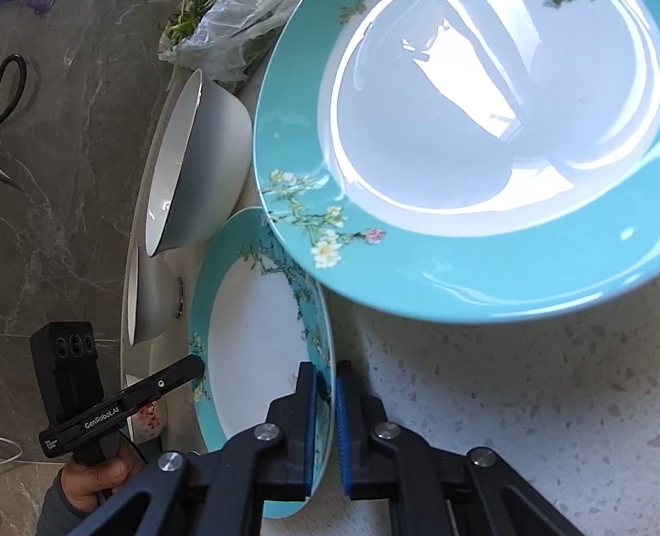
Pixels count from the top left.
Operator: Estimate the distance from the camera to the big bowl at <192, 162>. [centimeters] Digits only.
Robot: 17
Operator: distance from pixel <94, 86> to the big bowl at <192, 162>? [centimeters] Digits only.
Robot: 31
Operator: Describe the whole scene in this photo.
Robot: Turquoise-rimmed plates with floral decoration sit on a speckled pale countertop, with white bowls and a plastic bag holding something green nearby. The black jaws of a gripper reach in from the bottom edge. A hand holds another black device at the lower left, against a dark marbled surface.
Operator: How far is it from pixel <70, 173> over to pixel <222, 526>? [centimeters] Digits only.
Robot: 48
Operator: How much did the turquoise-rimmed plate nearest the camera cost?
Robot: The photo can't show what the plate cost, so I can't tell.
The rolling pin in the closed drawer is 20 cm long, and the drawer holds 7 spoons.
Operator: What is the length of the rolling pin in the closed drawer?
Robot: 20 cm
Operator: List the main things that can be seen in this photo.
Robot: Floral plates, bowls, a plastic bag, black gripper jaws, a hand, a black device
